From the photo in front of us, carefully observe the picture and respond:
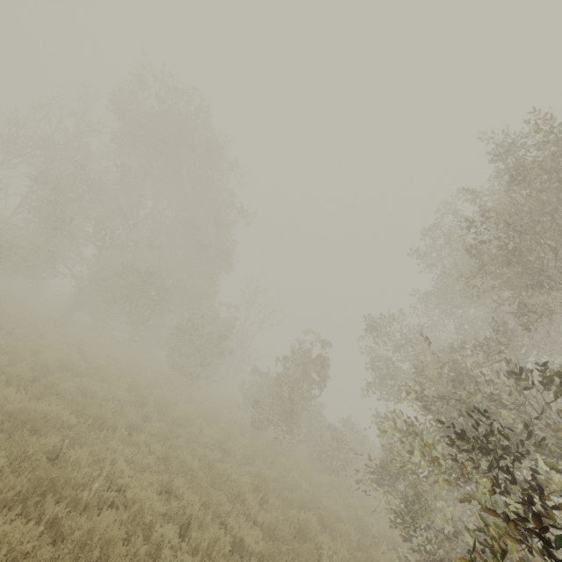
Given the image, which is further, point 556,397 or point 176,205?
point 176,205

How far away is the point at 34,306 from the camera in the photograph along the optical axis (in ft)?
58.4

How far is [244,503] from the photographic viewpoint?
686 centimetres

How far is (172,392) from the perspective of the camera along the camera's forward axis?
46.8 feet

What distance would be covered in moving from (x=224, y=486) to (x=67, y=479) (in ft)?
11.8

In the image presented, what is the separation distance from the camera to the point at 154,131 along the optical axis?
17.1 m

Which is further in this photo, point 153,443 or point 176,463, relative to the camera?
point 153,443

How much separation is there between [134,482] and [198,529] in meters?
1.49

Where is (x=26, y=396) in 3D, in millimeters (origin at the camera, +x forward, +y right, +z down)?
(6348, -5743, 2608)

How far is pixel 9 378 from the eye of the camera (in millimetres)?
6848

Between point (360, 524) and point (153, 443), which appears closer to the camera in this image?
point (153, 443)

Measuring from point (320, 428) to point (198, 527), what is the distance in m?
15.0

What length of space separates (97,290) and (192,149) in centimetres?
1116

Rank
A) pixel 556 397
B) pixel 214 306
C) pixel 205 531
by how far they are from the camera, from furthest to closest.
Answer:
pixel 214 306 > pixel 205 531 > pixel 556 397

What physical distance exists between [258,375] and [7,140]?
21.7m

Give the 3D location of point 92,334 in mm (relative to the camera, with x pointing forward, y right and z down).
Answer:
(17922, -12013, 3388)

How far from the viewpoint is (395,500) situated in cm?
662

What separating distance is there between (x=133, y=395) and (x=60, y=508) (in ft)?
21.0

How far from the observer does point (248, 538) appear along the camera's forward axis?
5.55 metres

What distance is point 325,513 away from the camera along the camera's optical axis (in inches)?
328

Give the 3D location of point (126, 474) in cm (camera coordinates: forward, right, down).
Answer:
(537, -294, 370)

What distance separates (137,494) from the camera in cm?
471

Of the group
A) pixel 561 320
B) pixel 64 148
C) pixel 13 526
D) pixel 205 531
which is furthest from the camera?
pixel 64 148
